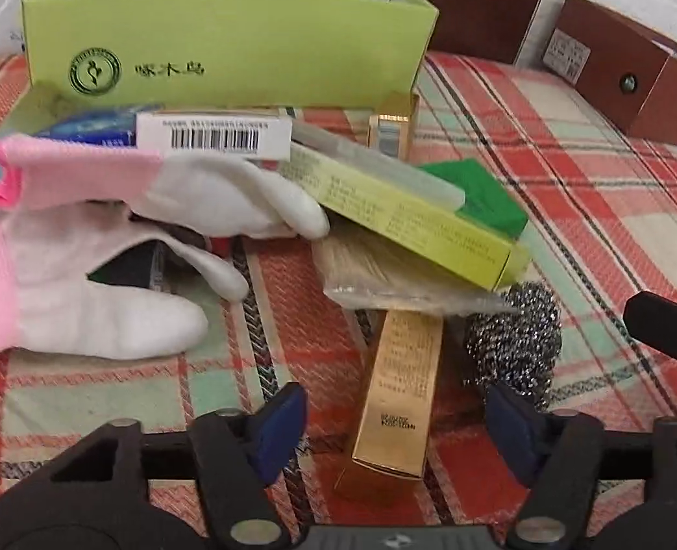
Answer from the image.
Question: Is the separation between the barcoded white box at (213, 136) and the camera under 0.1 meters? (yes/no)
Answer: no

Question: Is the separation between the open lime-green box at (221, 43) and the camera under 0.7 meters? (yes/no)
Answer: yes

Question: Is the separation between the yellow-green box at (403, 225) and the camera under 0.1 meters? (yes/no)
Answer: no

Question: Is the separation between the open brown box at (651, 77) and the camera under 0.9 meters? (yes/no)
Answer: yes

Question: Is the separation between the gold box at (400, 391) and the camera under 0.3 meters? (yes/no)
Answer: yes

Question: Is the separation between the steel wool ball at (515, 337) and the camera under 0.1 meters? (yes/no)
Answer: no

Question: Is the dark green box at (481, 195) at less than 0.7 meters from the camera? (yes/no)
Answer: yes

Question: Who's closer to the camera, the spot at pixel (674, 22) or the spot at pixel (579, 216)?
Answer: spot at pixel (579, 216)

